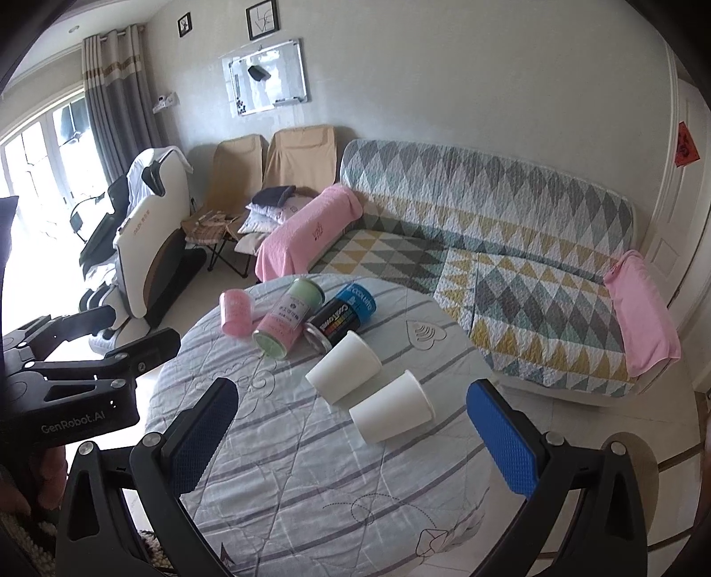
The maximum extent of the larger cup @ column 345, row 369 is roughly 3.6 inches.
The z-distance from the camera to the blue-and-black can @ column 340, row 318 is 16.3 inches.
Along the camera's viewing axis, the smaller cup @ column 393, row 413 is 11.8 inches out.
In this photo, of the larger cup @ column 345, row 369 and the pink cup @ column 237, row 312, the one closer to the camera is the larger cup.
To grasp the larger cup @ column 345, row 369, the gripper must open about 2.4 inches.
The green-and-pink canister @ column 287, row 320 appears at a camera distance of 16.5 inches.
